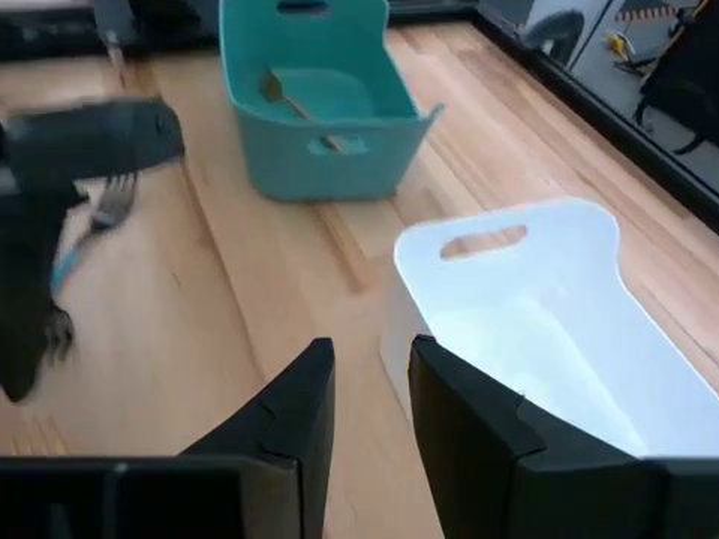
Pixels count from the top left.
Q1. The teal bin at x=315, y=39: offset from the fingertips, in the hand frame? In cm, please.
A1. left 2.5, then up 9.9, then forward 40.5

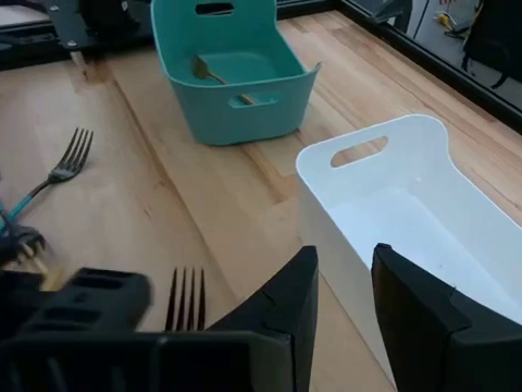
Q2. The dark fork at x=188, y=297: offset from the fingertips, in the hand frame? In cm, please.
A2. left 10.2, then down 10.3, then forward 11.9

